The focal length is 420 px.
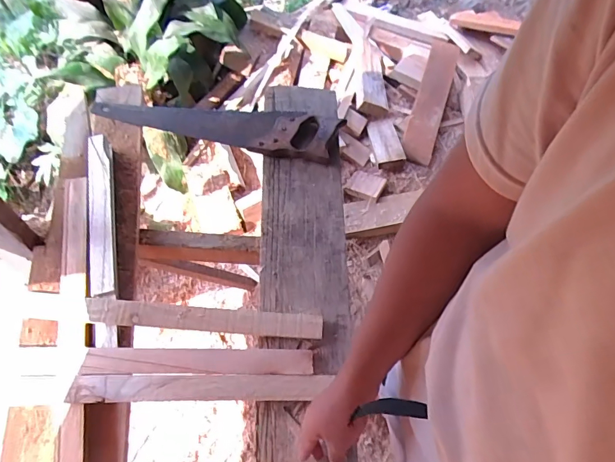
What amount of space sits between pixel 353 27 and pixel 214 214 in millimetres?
1139

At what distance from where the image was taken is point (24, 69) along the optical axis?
157.3 cm

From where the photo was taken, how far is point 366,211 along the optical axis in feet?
4.699

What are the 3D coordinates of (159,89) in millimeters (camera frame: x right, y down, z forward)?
(-482, -460, 1382)

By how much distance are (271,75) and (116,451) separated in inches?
52.37

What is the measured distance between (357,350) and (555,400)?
0.831 feet

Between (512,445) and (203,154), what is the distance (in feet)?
4.412

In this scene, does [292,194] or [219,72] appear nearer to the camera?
[292,194]

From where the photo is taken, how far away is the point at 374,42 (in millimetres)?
1794

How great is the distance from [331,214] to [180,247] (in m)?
0.287

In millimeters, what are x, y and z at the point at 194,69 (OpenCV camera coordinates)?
(-404, -576, 1513)

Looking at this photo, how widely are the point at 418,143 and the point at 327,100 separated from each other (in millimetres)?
751

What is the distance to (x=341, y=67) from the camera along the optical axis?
5.561 ft

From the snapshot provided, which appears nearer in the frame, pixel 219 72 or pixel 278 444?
pixel 278 444

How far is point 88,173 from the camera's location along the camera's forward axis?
0.764 metres

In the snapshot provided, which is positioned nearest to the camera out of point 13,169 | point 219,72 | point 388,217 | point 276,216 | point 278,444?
point 278,444

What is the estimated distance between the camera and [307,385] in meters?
0.649

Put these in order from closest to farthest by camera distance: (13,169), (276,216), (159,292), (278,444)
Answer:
1. (278,444)
2. (276,216)
3. (159,292)
4. (13,169)

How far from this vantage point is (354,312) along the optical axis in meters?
1.343

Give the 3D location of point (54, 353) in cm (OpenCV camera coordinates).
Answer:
(-38.4, 18.5, 64.4)

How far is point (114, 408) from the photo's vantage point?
642 mm

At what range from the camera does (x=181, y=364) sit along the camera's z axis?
648mm

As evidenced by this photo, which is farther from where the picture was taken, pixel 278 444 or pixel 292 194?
pixel 292 194
